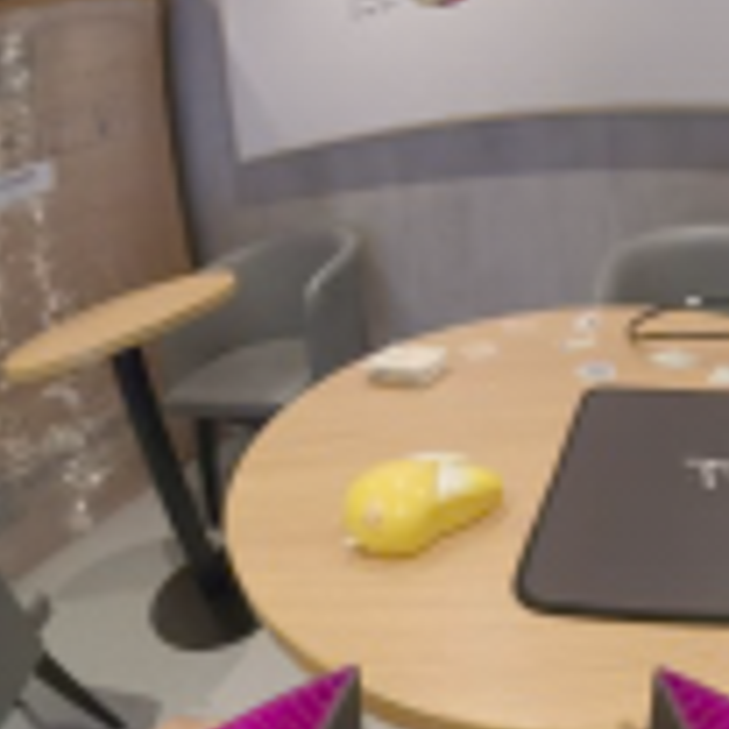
Input: Report the depth value at the round wooden counter at <633, 647>. Give it in m.
Output: 0.22m.
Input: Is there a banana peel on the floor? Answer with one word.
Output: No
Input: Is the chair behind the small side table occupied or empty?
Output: The chair is empty.
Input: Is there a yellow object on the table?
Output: Yes, a rounded yellow object is on the table.
